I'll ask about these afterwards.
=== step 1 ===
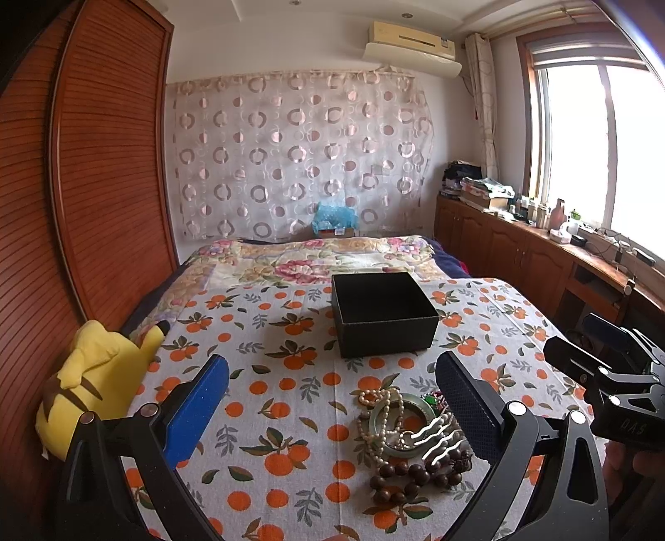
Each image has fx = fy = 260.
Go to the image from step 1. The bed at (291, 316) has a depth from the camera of 0.40 m.
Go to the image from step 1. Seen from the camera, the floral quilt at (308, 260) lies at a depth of 1.34 m.
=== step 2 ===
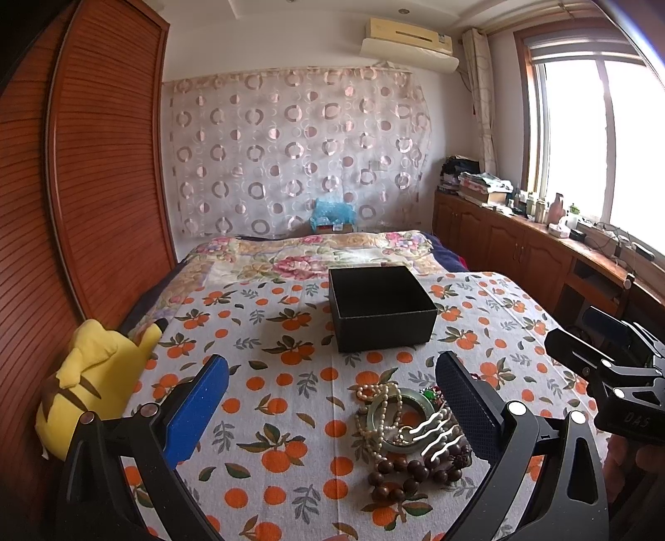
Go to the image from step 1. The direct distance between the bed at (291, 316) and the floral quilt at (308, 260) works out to 0.96 m.
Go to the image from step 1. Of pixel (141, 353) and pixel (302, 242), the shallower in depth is pixel (141, 353).
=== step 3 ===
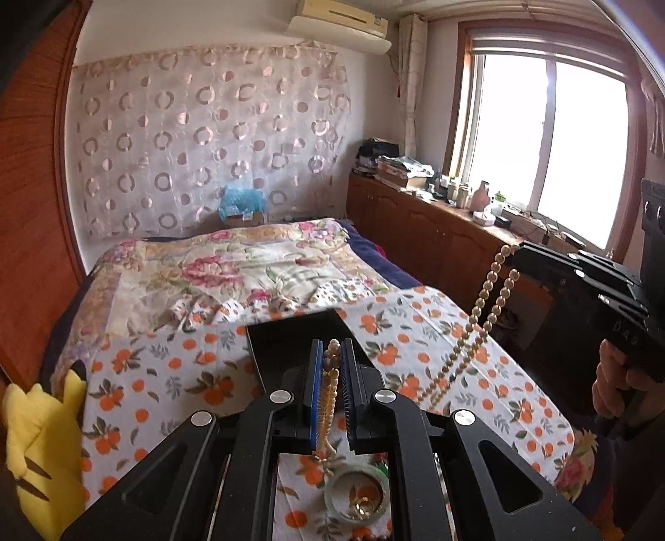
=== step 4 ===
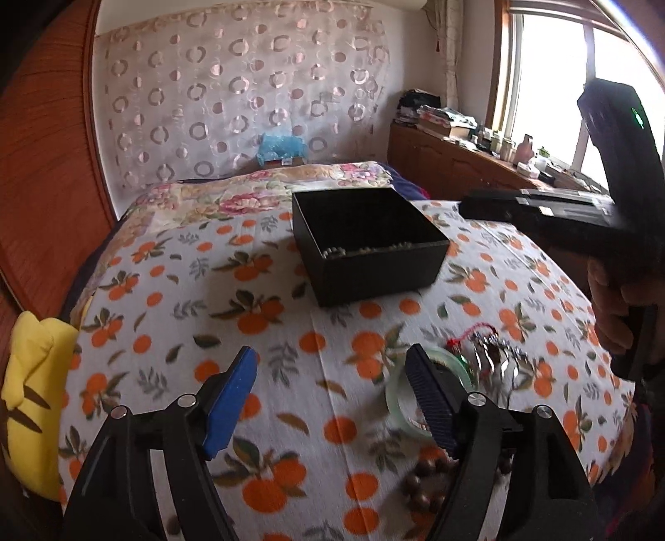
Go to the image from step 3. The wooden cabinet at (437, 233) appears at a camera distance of 1.50 m.
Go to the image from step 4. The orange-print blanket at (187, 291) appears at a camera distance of 0.23 m.
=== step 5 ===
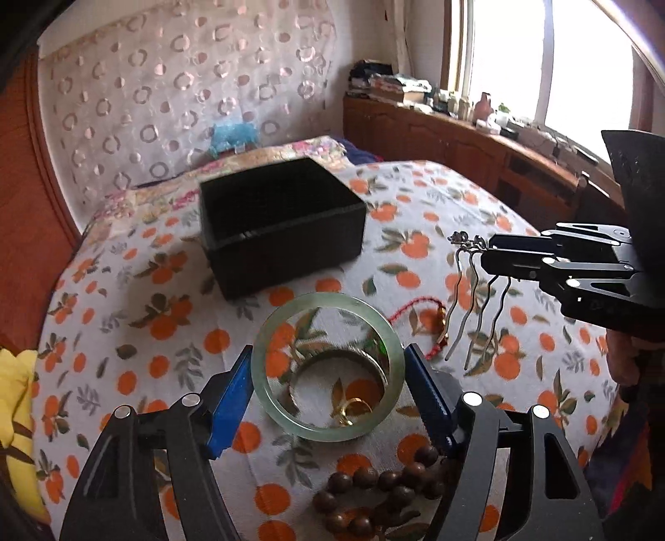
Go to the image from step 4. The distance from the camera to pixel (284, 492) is 0.11 m.
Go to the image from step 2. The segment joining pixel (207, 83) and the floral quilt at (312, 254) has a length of 1.76 m.
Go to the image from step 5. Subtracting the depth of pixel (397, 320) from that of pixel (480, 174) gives 0.92 m.
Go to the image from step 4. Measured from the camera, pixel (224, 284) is 0.24 m away.
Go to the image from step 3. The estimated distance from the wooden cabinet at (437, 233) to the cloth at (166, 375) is 1.58 m.
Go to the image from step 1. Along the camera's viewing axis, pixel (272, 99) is 1.63 m out.
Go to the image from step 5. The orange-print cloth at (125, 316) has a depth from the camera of 0.18 m.
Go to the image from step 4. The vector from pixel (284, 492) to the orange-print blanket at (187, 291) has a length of 0.20 m.
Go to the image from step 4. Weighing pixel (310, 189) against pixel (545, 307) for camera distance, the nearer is pixel (545, 307).
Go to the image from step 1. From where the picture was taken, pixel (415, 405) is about 0.24 m away.
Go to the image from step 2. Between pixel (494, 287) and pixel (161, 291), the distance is 1.11 m.
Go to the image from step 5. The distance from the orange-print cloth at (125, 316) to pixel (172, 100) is 1.92 m.
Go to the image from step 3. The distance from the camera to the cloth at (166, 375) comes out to 0.28 m.
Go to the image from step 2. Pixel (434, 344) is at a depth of 0.33 m.
